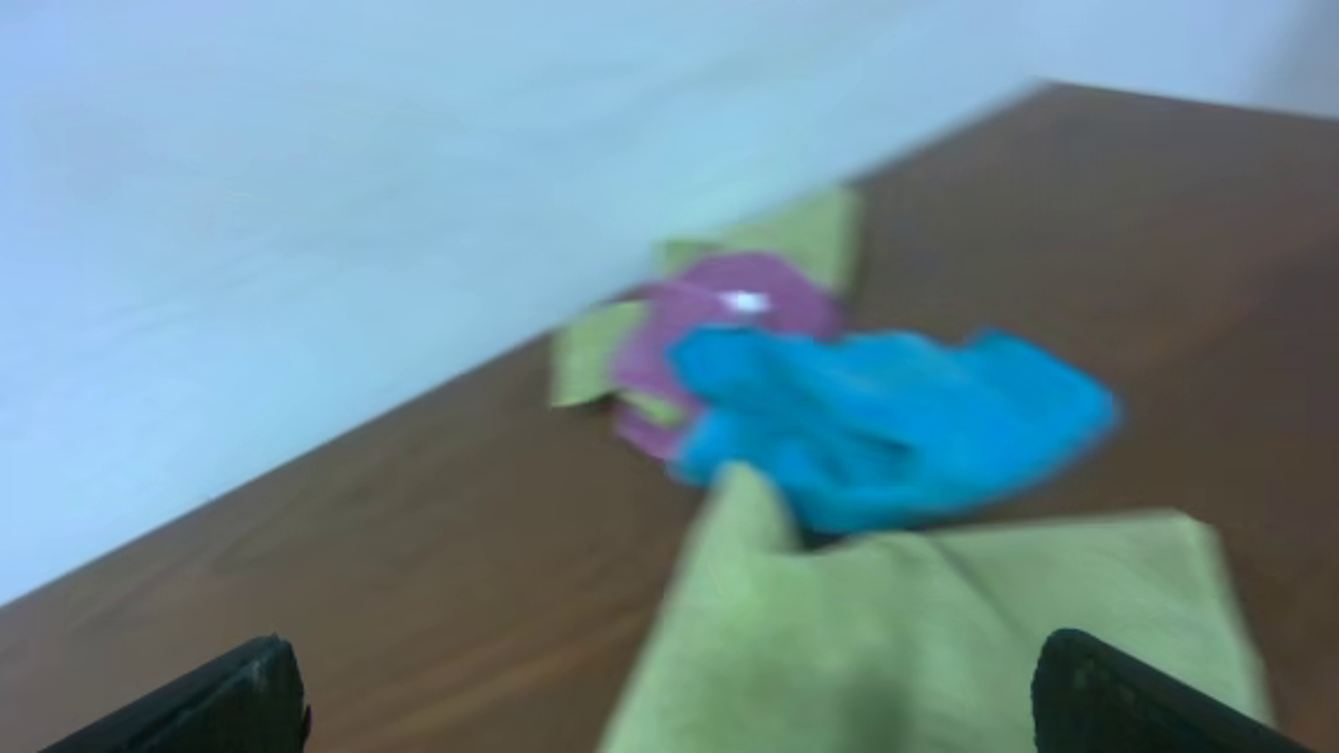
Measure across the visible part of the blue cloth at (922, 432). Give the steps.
Physical size ≈ 19.7 cm
Edges: (693, 428), (1102, 436)
Size in the image = √((1102 − 693)² + (436 − 428)²) = 409 px
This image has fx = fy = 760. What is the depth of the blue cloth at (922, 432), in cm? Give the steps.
Depth = focal length × physical size ÷ size in the image = 760 × 19.7 ÷ 409 = 36.6 cm
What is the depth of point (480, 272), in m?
0.625
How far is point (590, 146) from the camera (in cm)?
60.2
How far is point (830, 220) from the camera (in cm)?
57.3
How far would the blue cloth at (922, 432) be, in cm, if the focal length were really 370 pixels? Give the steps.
Depth = focal length × physical size ÷ size in the image = 370 × 19.7 ÷ 409 = 17.8 cm
